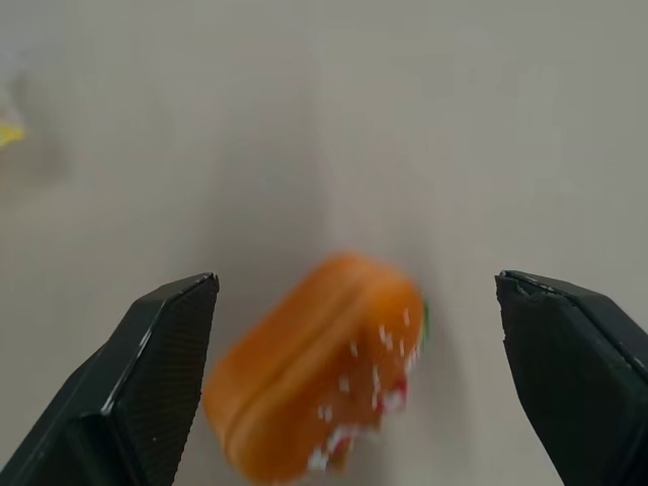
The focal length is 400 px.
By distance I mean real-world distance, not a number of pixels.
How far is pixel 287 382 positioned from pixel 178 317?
5.6 cm

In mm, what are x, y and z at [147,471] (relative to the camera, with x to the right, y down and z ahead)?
(-27, 36, 62)

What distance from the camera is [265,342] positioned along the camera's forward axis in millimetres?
135

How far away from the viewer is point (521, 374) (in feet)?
0.27

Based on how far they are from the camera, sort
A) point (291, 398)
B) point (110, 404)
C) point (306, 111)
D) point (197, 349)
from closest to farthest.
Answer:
point (110, 404), point (197, 349), point (291, 398), point (306, 111)

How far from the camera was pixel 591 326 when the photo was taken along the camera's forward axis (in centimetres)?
6.6

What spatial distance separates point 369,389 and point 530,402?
0.06 meters

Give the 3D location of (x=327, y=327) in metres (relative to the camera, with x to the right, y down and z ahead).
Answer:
(0.003, 0.028, 0.132)

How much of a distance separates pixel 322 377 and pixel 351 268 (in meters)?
0.04

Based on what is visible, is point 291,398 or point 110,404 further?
point 291,398

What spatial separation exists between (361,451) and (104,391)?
0.10 meters

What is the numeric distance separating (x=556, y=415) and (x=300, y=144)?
0.17 meters

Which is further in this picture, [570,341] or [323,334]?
[323,334]

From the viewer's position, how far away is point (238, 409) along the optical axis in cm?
11.9

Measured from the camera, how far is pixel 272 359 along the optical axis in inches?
5.04

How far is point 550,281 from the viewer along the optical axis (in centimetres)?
8.6

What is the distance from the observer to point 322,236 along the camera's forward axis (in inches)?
6.94

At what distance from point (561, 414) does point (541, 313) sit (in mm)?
18

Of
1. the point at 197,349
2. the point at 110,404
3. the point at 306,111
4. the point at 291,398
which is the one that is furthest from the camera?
the point at 306,111

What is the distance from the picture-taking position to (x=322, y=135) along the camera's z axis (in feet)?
0.70

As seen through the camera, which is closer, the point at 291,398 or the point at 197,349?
the point at 197,349

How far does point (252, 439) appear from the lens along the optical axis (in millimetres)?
115

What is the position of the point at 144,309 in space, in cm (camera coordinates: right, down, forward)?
(-3.2, 1.2, 7.3)
